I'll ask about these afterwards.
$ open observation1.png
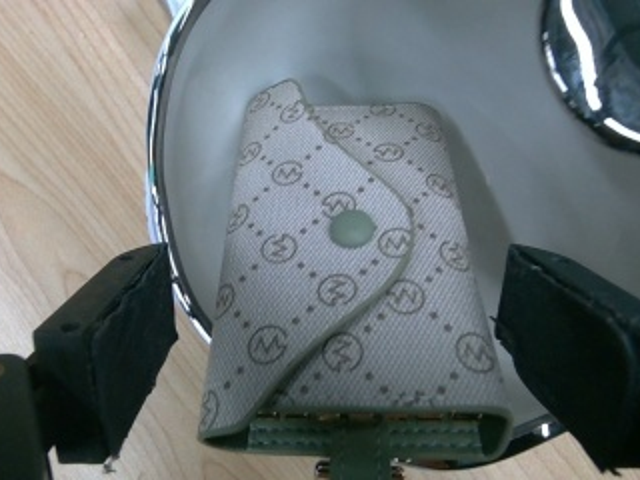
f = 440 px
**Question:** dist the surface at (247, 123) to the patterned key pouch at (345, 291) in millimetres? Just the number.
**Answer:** 69

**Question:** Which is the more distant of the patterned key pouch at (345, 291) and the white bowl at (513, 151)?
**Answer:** white bowl

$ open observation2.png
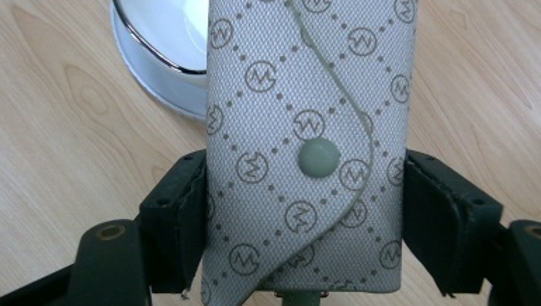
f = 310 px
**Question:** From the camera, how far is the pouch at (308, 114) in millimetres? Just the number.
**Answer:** 77

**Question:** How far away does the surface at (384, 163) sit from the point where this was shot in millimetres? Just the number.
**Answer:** 79

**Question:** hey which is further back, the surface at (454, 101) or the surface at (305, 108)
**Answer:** surface at (454, 101)

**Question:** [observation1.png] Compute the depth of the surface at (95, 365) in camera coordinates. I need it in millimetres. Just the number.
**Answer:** 63

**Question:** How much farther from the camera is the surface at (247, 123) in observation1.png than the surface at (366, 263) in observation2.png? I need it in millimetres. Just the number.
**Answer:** 56

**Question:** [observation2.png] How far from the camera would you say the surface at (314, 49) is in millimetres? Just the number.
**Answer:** 77

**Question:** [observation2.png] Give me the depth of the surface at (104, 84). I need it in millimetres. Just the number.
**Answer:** 226

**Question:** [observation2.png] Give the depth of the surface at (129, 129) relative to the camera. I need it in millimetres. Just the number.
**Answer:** 226

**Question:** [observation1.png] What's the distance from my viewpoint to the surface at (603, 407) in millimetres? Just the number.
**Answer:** 69

